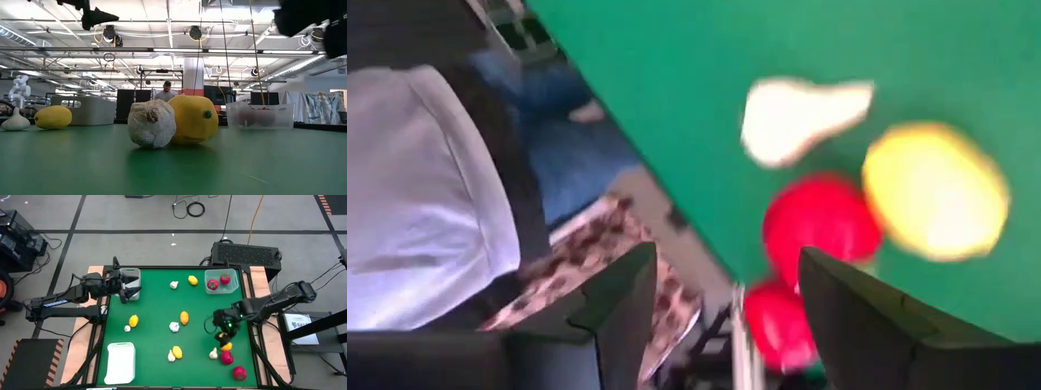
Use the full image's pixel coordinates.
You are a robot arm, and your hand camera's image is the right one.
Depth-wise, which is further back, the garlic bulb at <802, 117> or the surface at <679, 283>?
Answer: the surface at <679, 283>
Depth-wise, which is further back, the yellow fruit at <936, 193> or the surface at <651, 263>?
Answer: the yellow fruit at <936, 193>
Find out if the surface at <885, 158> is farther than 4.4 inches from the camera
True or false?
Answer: true
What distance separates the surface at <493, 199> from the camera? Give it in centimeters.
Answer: 53.2 centimeters
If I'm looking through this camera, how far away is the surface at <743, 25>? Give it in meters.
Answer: 0.221 meters
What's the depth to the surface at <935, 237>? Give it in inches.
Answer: 6.5 inches
